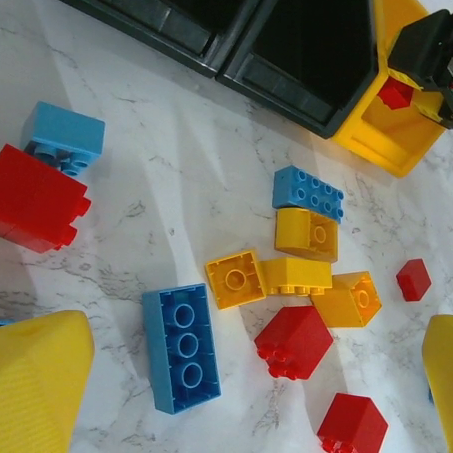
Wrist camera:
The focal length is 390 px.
Question: in the photo, does the blue brick at 185,378 have to go down or up to get to the yellow bin at 402,133?
Answer: up

Question: If the big red block at 296,340 were picked up and set down at the blue brick at 185,378, which way would it have moved across the image: left or right?
Answer: left

Question: Measured from the camera, is the blue brick at 185,378 closer or farther than the yellow bin at 402,133?
Answer: closer

Question: Does the blue lego at 65,138 fall outside a 0.3 meters radius around the gripper's fingertips? Reply YES or NO.
Answer: NO

Question: Judging by the photo, is the yellow bin at 402,133 more to the left or more to the right than the big red block at 296,340?
Answer: right

Question: which direction in depth does the big red block at 296,340 travel to get to the yellow bin at 402,133: farther from the camera or closer to it?
Answer: farther

